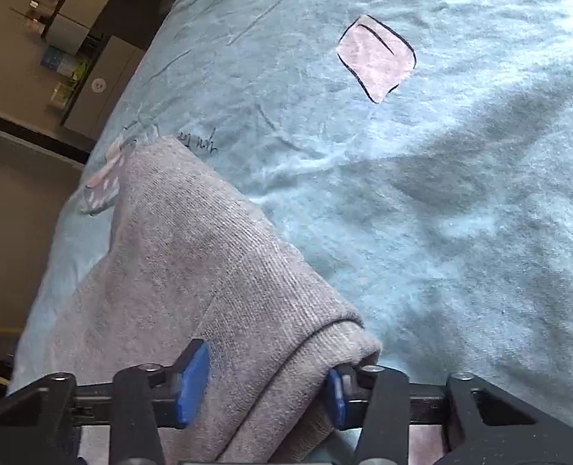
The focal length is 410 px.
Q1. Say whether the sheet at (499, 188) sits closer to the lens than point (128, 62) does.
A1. Yes

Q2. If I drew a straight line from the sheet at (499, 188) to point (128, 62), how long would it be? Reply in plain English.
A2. My estimate is 149.9 centimeters.

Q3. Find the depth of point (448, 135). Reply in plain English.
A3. 15.1 centimeters or so.

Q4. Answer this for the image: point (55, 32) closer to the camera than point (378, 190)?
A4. No

